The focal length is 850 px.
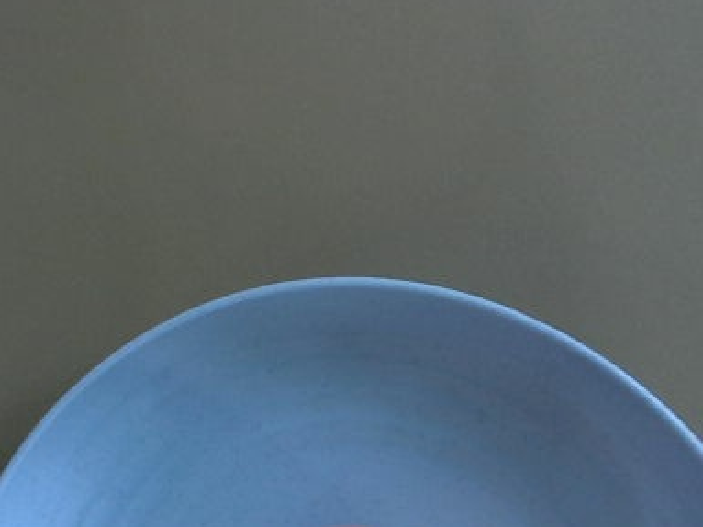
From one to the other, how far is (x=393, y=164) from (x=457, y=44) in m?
0.04

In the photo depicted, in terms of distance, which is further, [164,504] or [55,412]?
[164,504]

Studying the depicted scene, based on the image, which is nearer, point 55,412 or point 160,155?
point 55,412

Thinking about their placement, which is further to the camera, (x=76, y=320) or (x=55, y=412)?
(x=76, y=320)

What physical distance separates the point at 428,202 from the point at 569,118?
4.9 centimetres

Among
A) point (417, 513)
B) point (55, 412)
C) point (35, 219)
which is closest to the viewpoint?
point (55, 412)

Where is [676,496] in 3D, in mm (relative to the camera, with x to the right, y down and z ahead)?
(84, 60, 233)

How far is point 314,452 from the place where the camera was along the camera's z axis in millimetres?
253

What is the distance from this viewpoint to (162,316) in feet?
0.87

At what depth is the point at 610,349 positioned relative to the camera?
0.26 m

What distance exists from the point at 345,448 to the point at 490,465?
0.04 metres

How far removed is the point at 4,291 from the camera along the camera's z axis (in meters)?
0.27

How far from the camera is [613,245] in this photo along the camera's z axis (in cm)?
25.9

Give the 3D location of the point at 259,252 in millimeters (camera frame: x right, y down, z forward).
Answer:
(-29, -3, 266)

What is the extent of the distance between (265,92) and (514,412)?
4.86 inches

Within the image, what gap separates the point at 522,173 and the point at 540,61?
3.5 cm

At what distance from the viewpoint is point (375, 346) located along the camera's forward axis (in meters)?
0.24

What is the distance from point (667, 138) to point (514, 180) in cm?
4.6

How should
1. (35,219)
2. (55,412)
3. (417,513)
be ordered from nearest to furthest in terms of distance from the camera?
(55,412), (417,513), (35,219)

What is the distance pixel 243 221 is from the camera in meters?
0.27

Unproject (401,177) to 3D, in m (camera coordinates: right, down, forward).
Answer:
(0.015, -0.027, 0.265)

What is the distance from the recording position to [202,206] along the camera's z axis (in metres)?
0.27

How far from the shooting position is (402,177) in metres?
0.27
